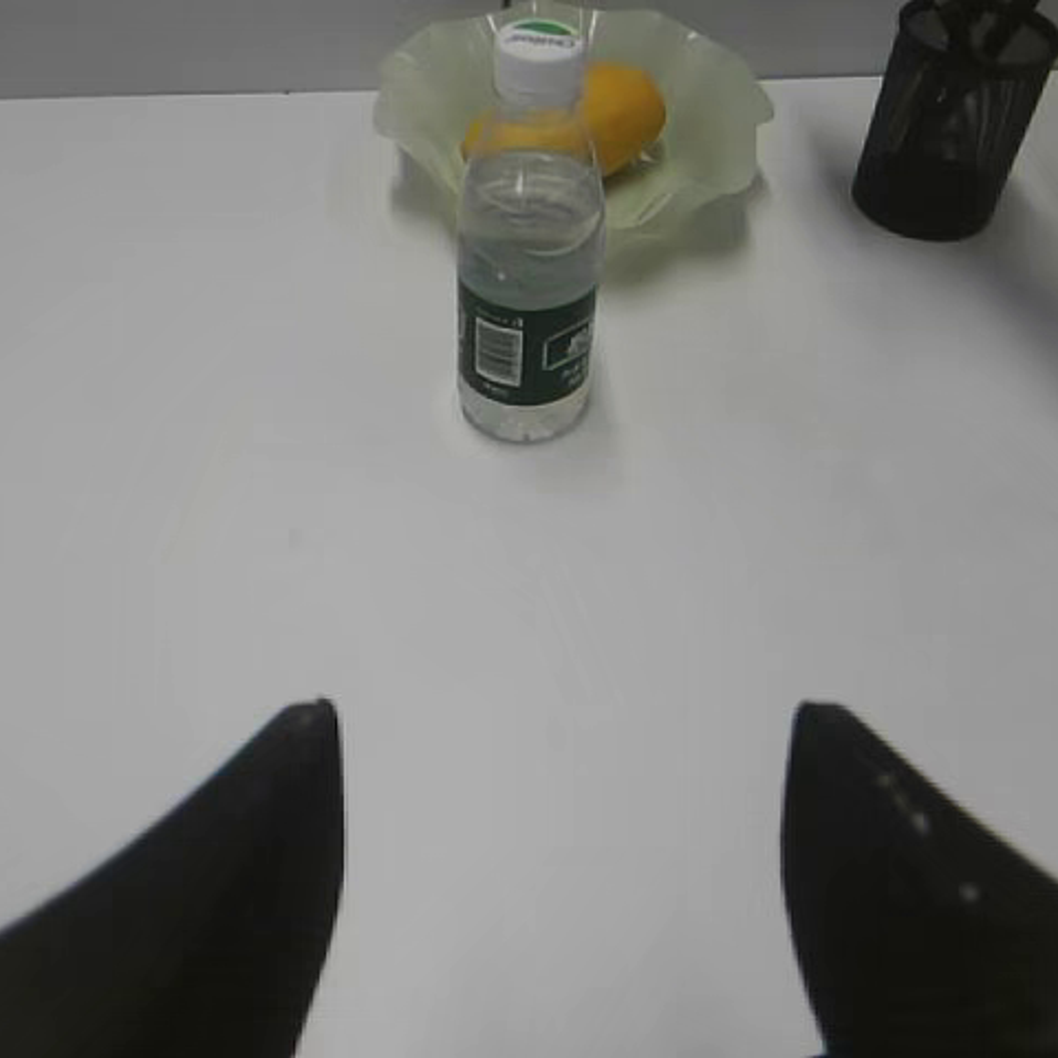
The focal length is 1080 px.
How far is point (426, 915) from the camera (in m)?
0.329
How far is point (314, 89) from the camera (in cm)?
67.0
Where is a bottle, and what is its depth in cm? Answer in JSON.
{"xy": [532, 192], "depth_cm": 38.7}
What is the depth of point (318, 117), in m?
0.649
